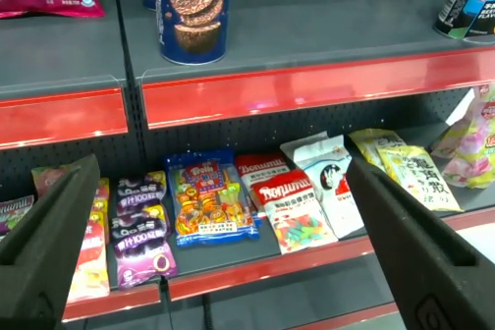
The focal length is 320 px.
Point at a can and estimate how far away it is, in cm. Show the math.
Location: (192, 19)
Edge pixels: (158, 32), (226, 32)
Size in the image = 226 - 158 = 68 px
True size: about 6.2 cm
Depth = focal length * true size / size in the image = 320 * 6.2 / 68 = 29.2 cm
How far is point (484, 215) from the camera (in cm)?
76.3
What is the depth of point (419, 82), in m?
0.335
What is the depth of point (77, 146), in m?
0.724
